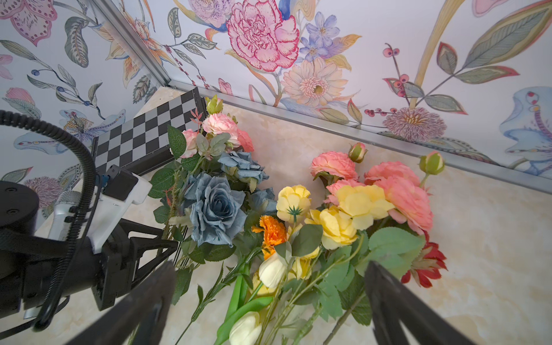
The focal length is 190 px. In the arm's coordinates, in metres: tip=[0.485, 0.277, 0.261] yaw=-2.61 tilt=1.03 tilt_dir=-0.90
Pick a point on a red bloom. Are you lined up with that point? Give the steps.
Red bloom: pixel (426, 266)
Going straight down, the gripper lands at: (300, 286)
Error right in the image ≈ 0.156 m
Error up in the image ≈ 0.021 m
Image right, in the arm's axes = (cos(yaw), sin(yaw)) = (cos(-2.61), sin(-2.61)) = (-0.862, -0.507)
Image up, in the arm's axes = (-sin(yaw), cos(yaw)) = (0.507, -0.862)
Move = error right * image right + error up * image up = 0.156 * (-0.862, -0.507) + 0.021 * (0.507, -0.862) = (-0.124, -0.097) m
Target = tip + move = (0.485, 0.277) + (-0.124, -0.097) = (0.361, 0.180) m
Distance to move = sqrt((-0.124)^2 + (-0.097)^2) = 0.157 m
Lined up (within 0.02 m)? 0.157 >= 0.02, so no
